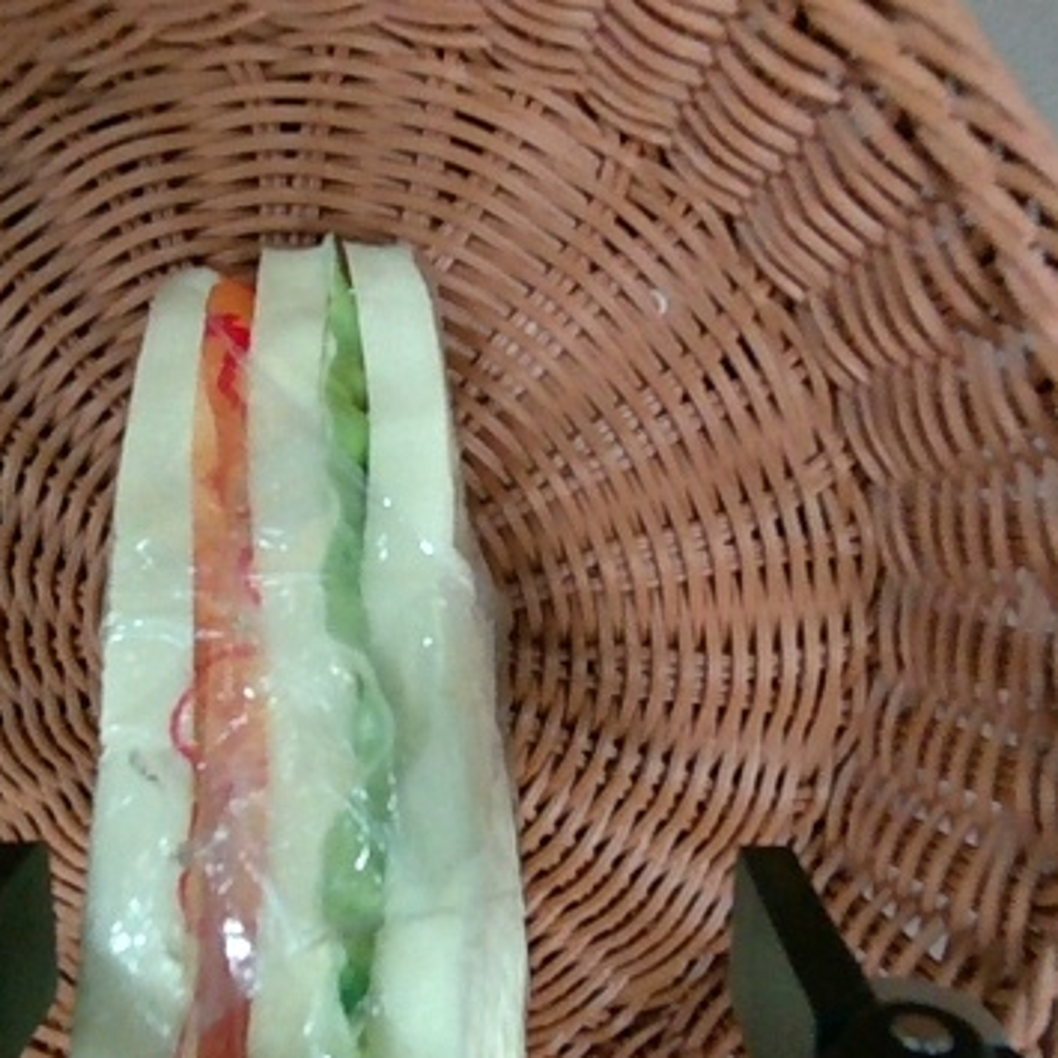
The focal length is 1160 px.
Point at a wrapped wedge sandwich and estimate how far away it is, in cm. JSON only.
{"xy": [308, 776], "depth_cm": 15.4}
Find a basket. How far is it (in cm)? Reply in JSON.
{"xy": [809, 508], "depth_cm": 21.3}
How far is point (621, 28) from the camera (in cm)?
18.2
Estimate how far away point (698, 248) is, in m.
0.208
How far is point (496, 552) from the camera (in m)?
0.220
